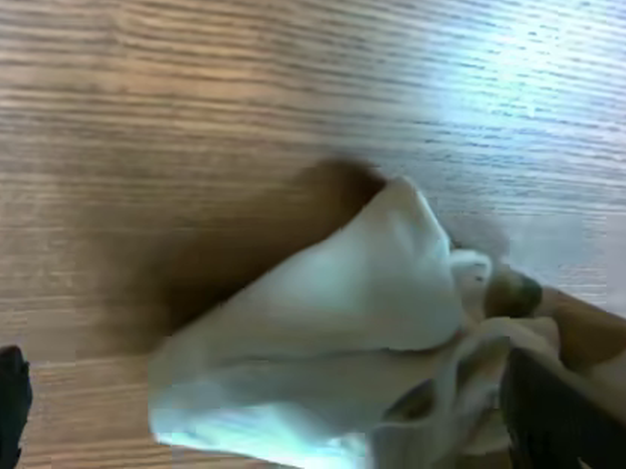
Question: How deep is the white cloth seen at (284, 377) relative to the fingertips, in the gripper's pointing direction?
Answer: 1.3 inches

